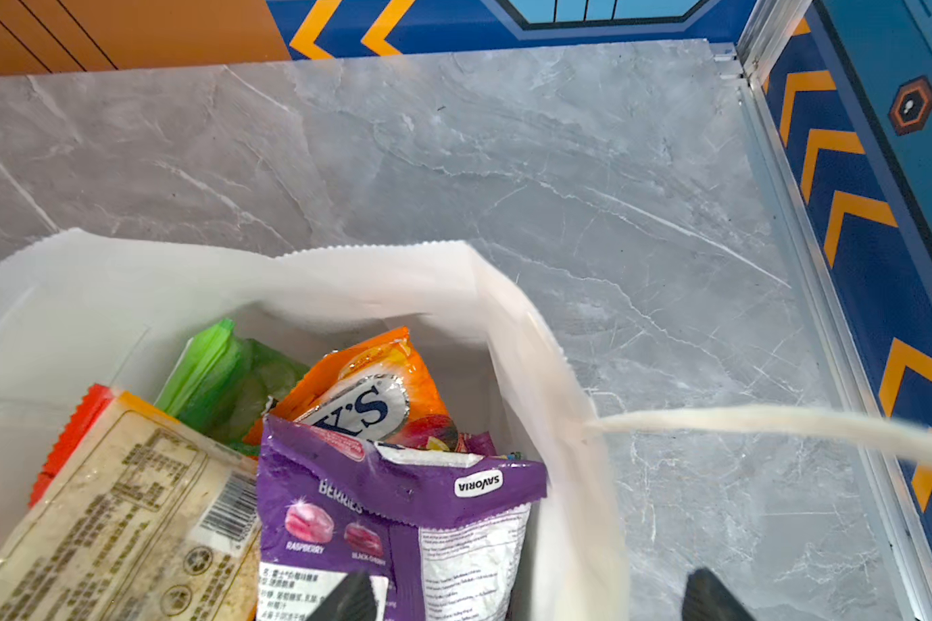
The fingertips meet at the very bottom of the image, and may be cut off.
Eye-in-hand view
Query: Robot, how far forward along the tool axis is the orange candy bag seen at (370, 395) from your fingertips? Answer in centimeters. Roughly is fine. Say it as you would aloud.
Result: Twelve centimetres
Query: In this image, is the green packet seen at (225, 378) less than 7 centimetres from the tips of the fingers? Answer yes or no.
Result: No
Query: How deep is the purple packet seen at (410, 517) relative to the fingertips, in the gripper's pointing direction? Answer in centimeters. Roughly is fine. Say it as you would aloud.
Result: Seven centimetres
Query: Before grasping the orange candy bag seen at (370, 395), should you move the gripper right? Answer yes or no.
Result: No
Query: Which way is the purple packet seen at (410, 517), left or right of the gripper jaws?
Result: Left
